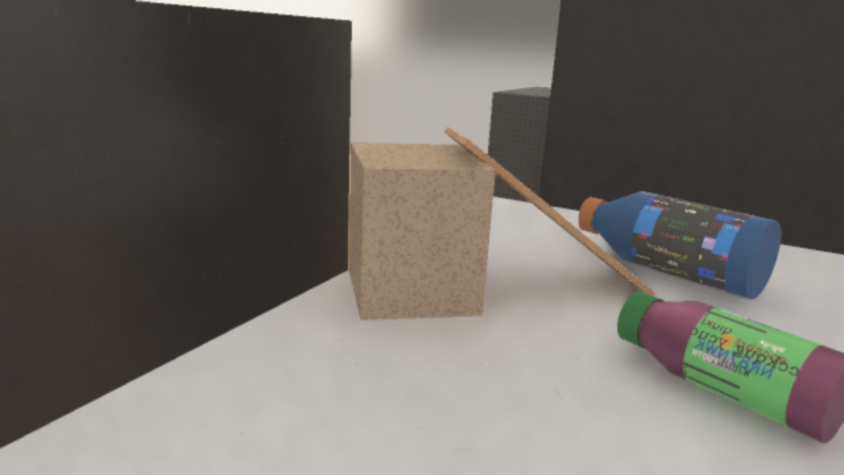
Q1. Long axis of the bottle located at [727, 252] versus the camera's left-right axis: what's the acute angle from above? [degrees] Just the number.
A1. 47

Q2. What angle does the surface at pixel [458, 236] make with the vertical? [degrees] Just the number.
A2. 0

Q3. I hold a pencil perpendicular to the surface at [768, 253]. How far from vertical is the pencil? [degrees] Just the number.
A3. 90

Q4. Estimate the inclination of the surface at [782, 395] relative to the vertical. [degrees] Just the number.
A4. 3

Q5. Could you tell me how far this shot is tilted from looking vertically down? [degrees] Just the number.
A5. 73

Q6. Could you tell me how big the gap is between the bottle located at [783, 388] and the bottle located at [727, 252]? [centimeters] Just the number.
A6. 10.5

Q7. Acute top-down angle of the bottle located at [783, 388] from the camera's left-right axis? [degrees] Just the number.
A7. 51

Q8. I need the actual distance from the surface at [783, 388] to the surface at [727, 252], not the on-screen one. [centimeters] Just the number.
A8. 17.4

